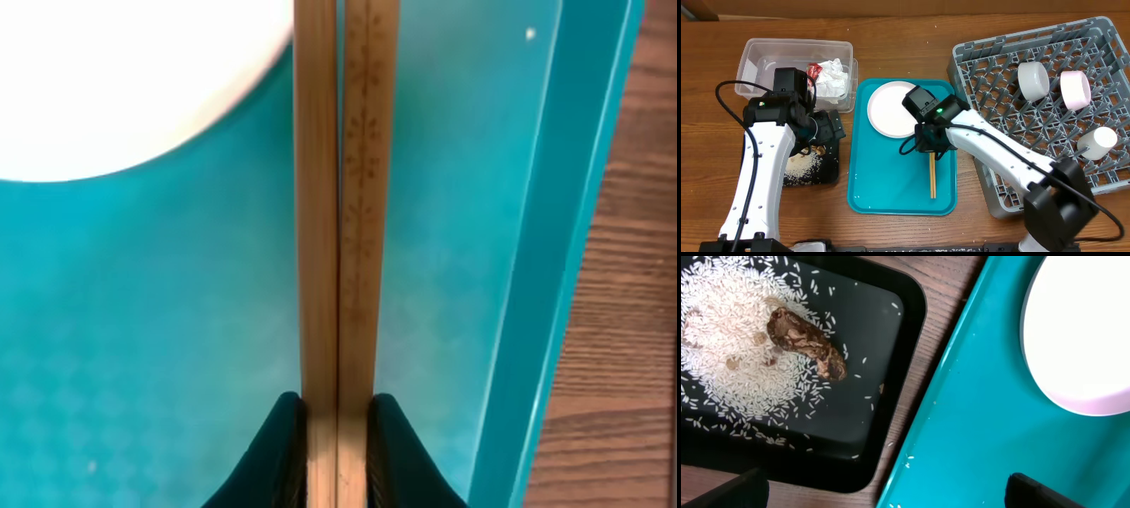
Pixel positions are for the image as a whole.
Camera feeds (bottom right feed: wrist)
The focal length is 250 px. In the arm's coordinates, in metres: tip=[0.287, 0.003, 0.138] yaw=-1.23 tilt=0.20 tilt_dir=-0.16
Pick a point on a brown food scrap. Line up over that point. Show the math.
Brown food scrap: pixel (807, 340)
Spot straight below the gripper: (872, 388)
Offset right in the image: about -0.050 m
Offset up in the image: about 0.045 m
Image right, in the arm's axes = (cos(yaw), sin(yaw)) = (cos(-1.23), sin(-1.23)) = (0.334, -0.942)
Image up, in the arm's axes = (-sin(yaw), cos(yaw)) = (0.942, 0.334)
Move = offset right * image right + offset up * image up = -0.050 * (0.334, -0.942) + 0.045 * (0.942, 0.334) = (0.026, 0.062) m
New position = tip + move = (0.287, 0.003) + (0.026, 0.062) = (0.313, 0.065) m
Length of the move = sqrt(0.026^2 + 0.062^2) = 0.067 m
Already lined up (within 0.02 m)? 0.067 >= 0.02, so no
